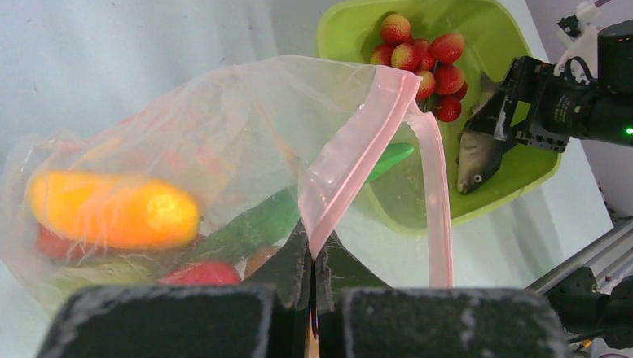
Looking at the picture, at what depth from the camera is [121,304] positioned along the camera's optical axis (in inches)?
1.31

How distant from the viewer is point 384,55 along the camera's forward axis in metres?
0.457

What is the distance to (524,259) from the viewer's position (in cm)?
53.9

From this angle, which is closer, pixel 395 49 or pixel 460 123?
pixel 395 49

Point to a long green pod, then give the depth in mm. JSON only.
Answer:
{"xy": [252, 225], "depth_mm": 307}

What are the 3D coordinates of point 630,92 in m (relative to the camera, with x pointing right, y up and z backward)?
(0.305, 0.084, -0.334)

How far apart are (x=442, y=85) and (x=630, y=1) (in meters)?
0.450

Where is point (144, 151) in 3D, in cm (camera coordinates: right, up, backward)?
(-16.0, 2.5, -32.6)

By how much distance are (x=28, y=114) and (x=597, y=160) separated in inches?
36.47

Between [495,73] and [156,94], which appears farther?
[495,73]

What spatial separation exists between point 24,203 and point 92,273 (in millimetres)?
85

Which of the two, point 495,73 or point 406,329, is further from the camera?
point 495,73

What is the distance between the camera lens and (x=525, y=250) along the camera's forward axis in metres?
0.545

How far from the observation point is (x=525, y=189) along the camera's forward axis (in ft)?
1.500

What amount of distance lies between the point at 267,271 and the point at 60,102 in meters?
0.346

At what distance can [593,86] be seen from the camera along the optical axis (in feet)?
1.252

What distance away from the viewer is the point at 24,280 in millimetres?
292

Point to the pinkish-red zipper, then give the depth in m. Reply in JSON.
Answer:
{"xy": [354, 147], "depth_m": 0.125}

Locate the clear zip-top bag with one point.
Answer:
(216, 123)

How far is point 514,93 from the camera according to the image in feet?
1.372
